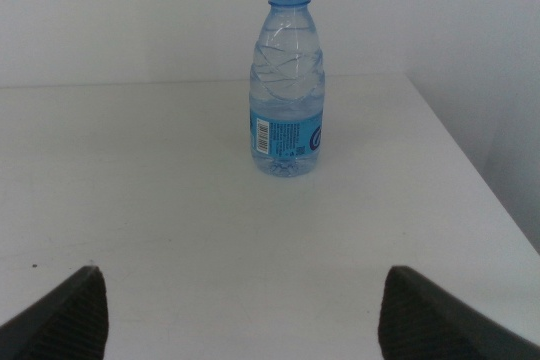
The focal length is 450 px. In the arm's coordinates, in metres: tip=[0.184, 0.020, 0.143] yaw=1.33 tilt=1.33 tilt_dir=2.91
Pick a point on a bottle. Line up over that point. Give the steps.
Bottle: pixel (287, 73)
Spot straight below the gripper: below the picture
Offset right in the picture ≈ 0.045 m
Offset up in the picture ≈ 0.267 m
Picture right, in the arm's axes = (cos(yaw), sin(yaw)) = (cos(1.33), sin(1.33)) = (0.238, 0.971)
Picture up, in the arm's axes = (-sin(yaw), cos(yaw)) = (-0.971, 0.238)
Move = offset right × picture right + offset up × picture up = 0.045 × (0.238, 0.971) + 0.267 × (-0.971, 0.238) = (-0.249, 0.107) m
Target = tip + move = (0.184, 0.020) + (-0.249, 0.107) = (-0.065, 0.127) m
Distance to move = √((-0.249)² + 0.107²) = 0.271 m
Lined up to begin with (within 0.02 m)? 0.271 ≥ 0.02, so no
